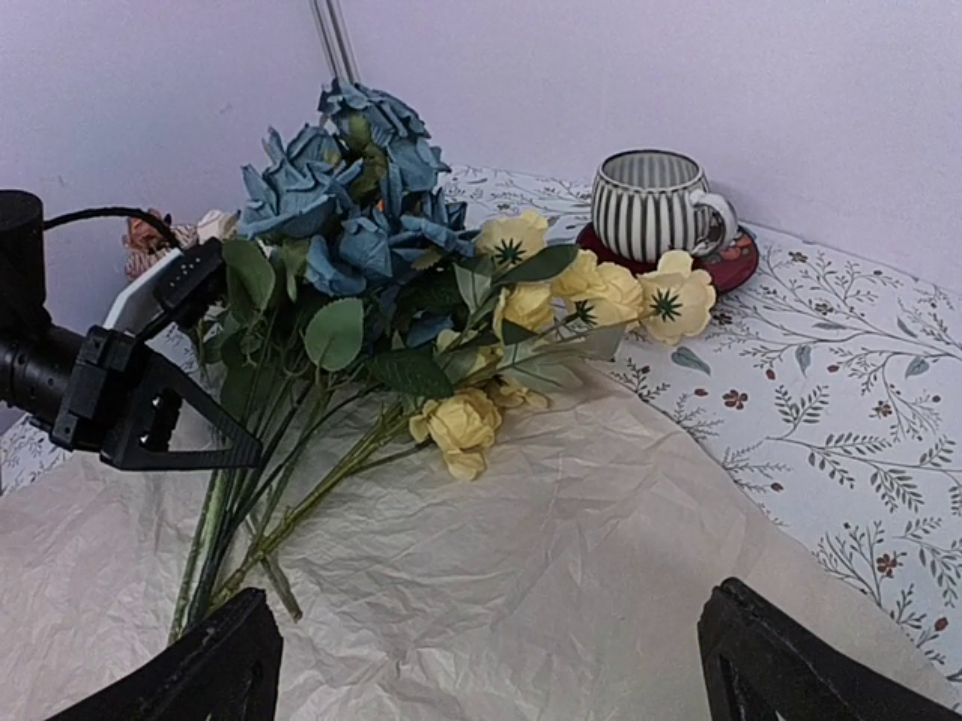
Prompt: To back off from the mug, should the gripper head left or right in the camera's view? Format: JSON
Response: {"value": "left"}

Prompt: If the camera swivels sideways, in which direction, left or right, is the mug lost before it is ever centred? Format: JSON
Response: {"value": "left"}

